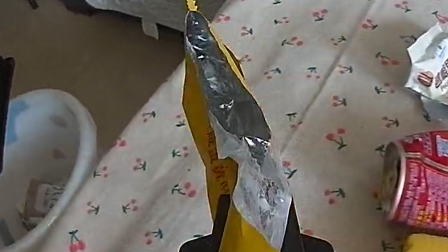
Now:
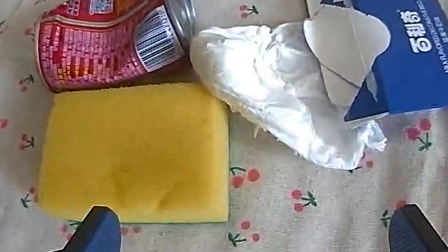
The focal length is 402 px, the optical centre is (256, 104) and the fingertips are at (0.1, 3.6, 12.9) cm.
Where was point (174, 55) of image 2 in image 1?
out of view
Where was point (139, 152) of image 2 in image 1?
out of view
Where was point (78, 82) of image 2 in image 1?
[434, 226]
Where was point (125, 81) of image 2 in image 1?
out of view
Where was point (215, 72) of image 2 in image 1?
out of view
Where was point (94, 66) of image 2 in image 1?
out of view
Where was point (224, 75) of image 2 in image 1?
out of view
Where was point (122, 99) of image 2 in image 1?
out of view
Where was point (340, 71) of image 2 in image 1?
out of view
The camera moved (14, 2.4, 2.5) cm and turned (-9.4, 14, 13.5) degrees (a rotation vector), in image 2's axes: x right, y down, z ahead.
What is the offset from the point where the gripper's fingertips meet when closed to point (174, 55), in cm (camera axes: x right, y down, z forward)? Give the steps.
Same point in image 1: out of view, so can't triangulate
Estimated depth ~ 18.9 cm
Right of the camera = (x - centre x) * depth / focal length = (174 - 256) * 18.9 / 402 = -3.9 cm
Down from the camera = (y - centre y) * depth / focal length = (55 - 104) * 18.9 / 402 = -2.3 cm
From the fingertips = (right, down, depth) - fingertips = (-3.9, -2.3, 18.9) - (0.1, 3.6, 12.9) = (-4.0, -5.9, 6.0) cm
If I closed now, would that point be between the fingertips? no
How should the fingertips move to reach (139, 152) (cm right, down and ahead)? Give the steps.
Same point in image 1: out of view, so can't triangulate
Estimated depth ~ 16.5 cm
Right of the camera ~ -5.0 cm
Down from the camera ~ 2.0 cm
From the fingertips = (right, down, depth) - fingertips = (-5.0, 2.0, 16.5) - (0.1, 3.6, 12.9) = (-5.1, -1.6, 3.6) cm
If I closed now, would that point be between the fingertips? no
